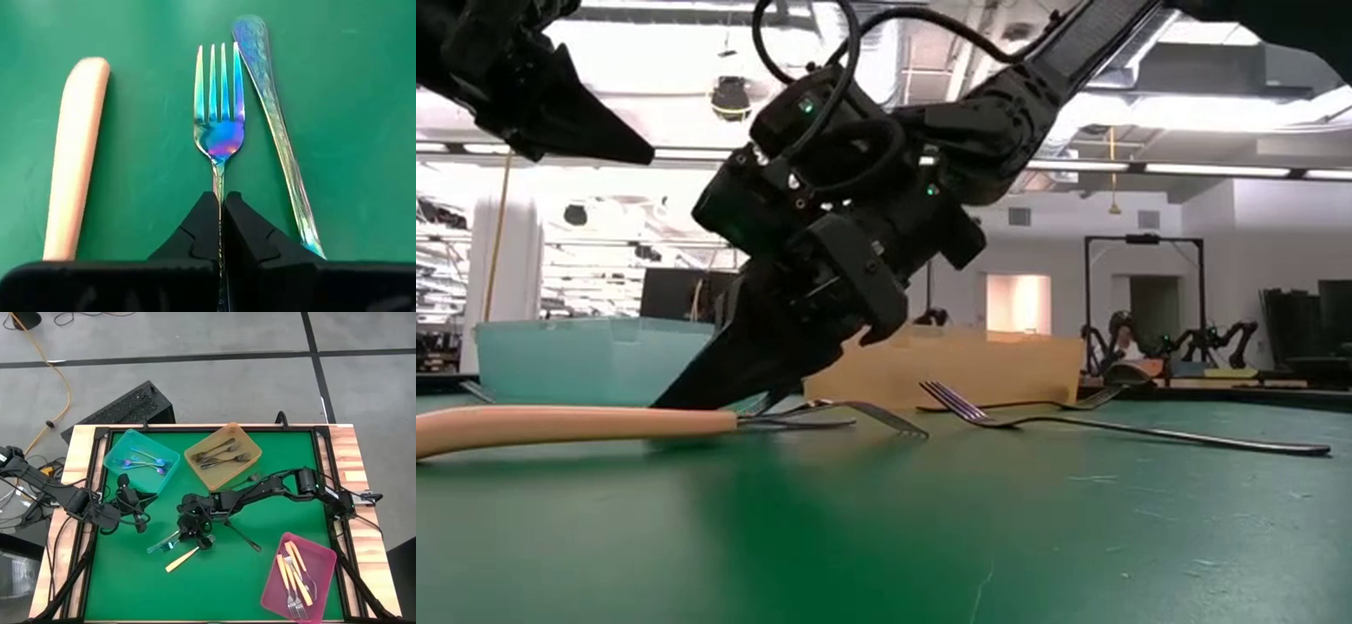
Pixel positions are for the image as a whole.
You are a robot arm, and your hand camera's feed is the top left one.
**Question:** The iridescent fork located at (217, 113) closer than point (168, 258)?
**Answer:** No

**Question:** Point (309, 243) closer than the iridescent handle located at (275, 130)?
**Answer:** Yes

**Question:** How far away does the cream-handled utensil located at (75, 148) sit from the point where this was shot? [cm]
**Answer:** 12.2

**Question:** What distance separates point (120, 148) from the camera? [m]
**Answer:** 0.137

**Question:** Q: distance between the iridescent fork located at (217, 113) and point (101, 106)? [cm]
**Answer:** 5.8

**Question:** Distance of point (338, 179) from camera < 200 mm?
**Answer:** Yes

